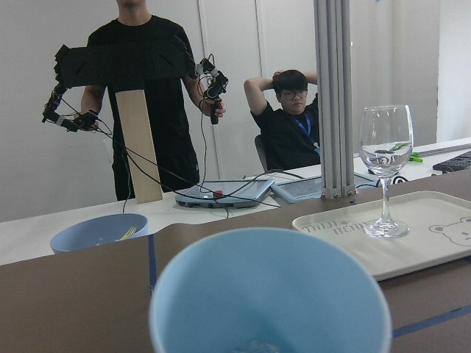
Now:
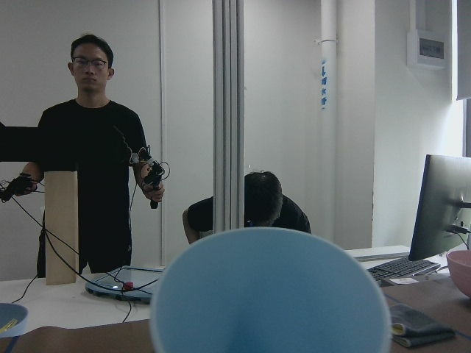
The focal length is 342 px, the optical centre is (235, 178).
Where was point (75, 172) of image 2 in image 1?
[143, 91]
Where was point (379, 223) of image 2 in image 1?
[445, 119]
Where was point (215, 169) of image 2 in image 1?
[320, 48]
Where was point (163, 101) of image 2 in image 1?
[199, 15]
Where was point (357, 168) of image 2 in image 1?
[418, 63]
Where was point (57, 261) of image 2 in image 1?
[143, 179]
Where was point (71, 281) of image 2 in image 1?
[158, 198]
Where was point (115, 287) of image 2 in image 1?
[205, 196]
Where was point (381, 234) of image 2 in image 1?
[447, 131]
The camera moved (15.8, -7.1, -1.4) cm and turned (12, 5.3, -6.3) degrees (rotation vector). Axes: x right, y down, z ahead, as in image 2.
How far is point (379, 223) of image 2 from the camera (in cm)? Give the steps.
In image 1: (445, 119)
Lens distortion: small
Corrected for the turn = (445, 119) rotated by (-12, -5.3, 6.3) degrees = (403, 213)
Parallax in x = 403 − 379 = 24 px
Pixels from centre = 403 − 235 = 168 px
Depth = (focal length × move right − pixels from centre × move ahead) ÷ parallax = (342 × 15.8 − 168 × (-1.4)) ÷ 24 = (5403.6 − (-235.2)) ÷ 24 = 5638.8 ÷ 24 = 235.0 cm
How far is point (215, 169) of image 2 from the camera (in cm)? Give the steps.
In image 1: (320, 48)
Lens distortion: small
Corrected for the turn = (320, 48) rotated by (-12, -5.3, 6.3) degrees = (293, 134)
Parallax in x = 293 − 215 = 78 px
Pixels from centre = 293 − 235 = 58 px
Depth = (focal length × move right − pixels from centre × move ahead) ÷ parallax = (342 × 15.8 − 58 × (-1.4)) ÷ 78 = (5403.6 − (-81.2)) ÷ 78 = 5484.8 ÷ 78 = 70.3 cm
